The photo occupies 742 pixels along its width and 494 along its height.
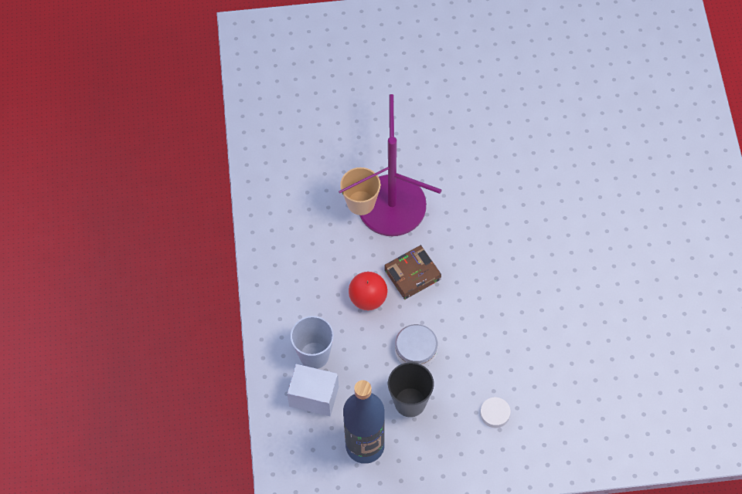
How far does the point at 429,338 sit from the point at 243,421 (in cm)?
109.1

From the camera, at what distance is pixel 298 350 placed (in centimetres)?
298.1

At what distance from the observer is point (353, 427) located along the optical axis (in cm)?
281.6

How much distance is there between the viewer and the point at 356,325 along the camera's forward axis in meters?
3.113

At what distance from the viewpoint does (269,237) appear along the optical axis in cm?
320.4

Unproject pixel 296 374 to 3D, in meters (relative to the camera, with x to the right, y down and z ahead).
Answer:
(-0.144, 0.247, 2.988)

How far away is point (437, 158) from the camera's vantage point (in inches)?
129.32

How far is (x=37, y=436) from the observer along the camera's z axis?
157.68 inches

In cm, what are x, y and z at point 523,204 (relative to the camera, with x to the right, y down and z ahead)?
(31.9, -9.0, 323.3)

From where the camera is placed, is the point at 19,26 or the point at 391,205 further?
the point at 19,26

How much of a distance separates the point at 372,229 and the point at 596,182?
19.10 inches

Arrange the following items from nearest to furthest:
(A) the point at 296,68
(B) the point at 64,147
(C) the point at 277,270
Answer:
(C) the point at 277,270, (A) the point at 296,68, (B) the point at 64,147

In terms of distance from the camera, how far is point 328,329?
9.905 feet

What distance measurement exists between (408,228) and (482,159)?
0.768 ft

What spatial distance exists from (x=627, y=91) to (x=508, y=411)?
31.42 inches

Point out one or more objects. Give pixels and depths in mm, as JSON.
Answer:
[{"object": "box", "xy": [313, 390], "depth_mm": 2973}]

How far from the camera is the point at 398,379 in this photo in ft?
9.839

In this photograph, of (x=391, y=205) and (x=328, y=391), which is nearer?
(x=328, y=391)
